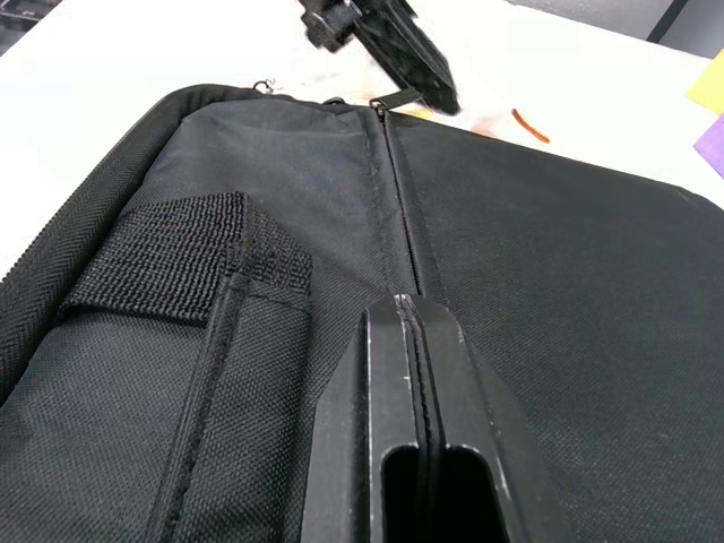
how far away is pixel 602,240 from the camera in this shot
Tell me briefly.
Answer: From the viewpoint of this photo, pixel 602,240 is 19.2 centimeters away.
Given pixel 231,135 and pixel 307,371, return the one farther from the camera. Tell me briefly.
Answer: Of the pair pixel 231,135 and pixel 307,371, the one farther out is pixel 231,135.
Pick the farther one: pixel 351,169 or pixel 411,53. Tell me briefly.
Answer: For pixel 351,169 versus pixel 411,53, the deeper object is pixel 411,53.
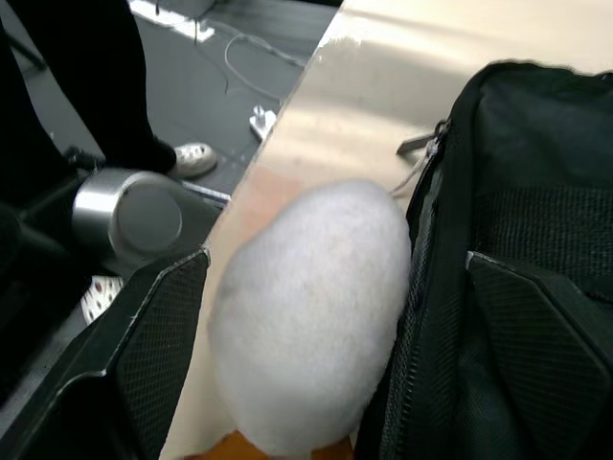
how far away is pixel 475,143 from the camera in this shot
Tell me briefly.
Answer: From the viewpoint of this photo, pixel 475,143 is 13.6 centimeters away.
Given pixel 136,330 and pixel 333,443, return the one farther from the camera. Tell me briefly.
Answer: Of the pair pixel 136,330 and pixel 333,443, the one farther out is pixel 333,443.
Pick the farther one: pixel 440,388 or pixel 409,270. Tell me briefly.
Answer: For pixel 440,388 versus pixel 409,270, the deeper object is pixel 409,270.
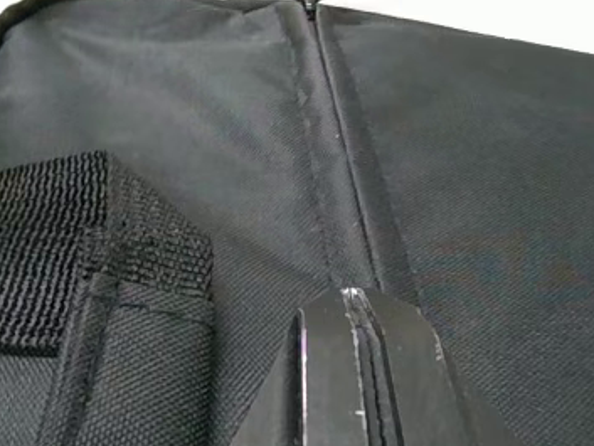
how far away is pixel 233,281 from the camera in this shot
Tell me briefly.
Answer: From the viewpoint of this photo, pixel 233,281 is 13.5 centimeters away.
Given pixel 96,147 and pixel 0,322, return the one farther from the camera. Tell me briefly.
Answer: Of the pair pixel 96,147 and pixel 0,322, the one farther out is pixel 96,147.
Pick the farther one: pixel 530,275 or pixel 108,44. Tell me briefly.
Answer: For pixel 530,275 versus pixel 108,44, the deeper object is pixel 108,44.
